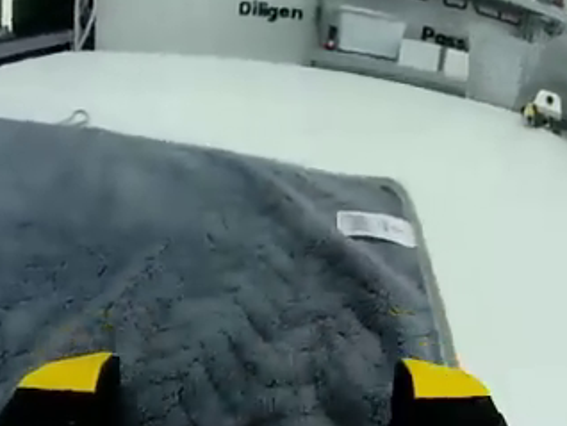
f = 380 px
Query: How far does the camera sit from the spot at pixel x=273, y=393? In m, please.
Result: It's about 0.129 metres away.
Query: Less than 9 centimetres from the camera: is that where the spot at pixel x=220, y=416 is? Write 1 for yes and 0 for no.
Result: 0
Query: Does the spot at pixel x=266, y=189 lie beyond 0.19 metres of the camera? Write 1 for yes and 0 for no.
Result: 1
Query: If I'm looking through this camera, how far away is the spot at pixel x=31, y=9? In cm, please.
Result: Estimated at 269.7 centimetres.
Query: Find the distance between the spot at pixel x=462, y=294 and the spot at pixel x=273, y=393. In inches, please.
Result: Around 5.1 inches, point to point.
